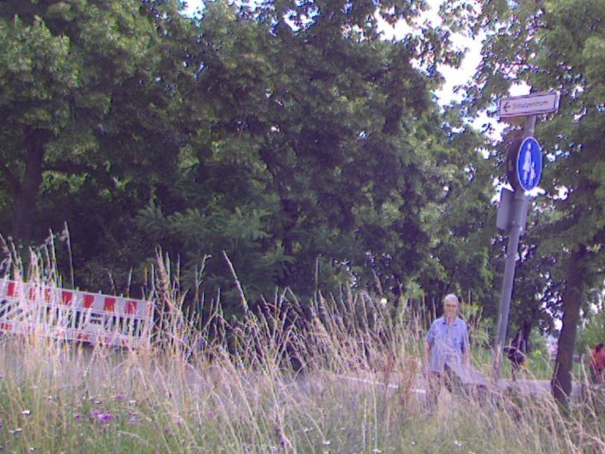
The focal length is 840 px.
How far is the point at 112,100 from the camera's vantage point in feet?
58.9

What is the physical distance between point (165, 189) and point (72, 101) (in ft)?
8.14

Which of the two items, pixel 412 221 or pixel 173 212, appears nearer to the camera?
pixel 173 212

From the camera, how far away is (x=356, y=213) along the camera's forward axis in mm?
20570

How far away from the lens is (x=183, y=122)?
56.2 ft

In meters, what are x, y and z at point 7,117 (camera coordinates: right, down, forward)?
(-5.52, -1.94, 16.85)

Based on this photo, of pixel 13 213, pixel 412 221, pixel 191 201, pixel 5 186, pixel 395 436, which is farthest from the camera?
pixel 5 186

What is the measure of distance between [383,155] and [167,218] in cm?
487

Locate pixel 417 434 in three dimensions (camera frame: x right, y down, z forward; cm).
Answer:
(67, 117, 479)

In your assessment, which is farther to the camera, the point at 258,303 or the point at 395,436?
the point at 258,303

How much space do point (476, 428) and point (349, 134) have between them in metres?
14.3

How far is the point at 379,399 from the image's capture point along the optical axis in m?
5.78

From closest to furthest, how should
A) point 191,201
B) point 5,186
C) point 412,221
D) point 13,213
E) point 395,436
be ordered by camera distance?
point 395,436, point 191,201, point 412,221, point 13,213, point 5,186

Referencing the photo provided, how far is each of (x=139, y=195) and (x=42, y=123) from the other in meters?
5.11

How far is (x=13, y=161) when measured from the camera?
73.4ft

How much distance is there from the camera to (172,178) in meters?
18.1

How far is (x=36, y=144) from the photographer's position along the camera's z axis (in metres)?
19.1

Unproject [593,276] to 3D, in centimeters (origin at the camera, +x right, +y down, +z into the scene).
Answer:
(570, 93, 1590)

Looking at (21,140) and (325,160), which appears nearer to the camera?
(325,160)

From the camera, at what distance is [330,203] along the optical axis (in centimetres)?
1848

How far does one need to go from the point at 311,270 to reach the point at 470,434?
1341 cm

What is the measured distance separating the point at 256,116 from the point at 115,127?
2871mm

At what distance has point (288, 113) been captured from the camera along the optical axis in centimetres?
1864
